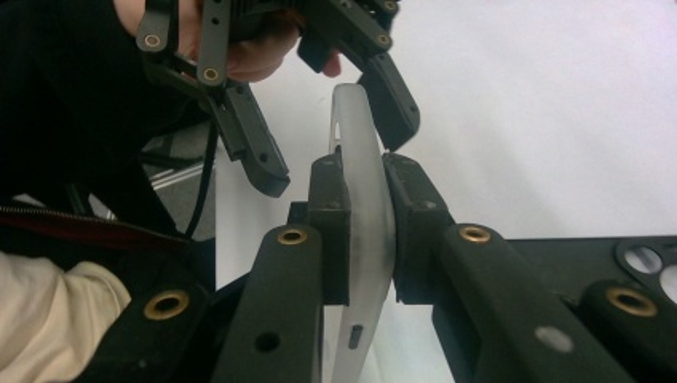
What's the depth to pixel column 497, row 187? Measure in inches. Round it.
11 in
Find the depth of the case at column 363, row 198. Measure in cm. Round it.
9 cm
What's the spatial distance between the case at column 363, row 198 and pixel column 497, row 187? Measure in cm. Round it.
22 cm
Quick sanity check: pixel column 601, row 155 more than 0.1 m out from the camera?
Yes
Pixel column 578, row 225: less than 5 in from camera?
No
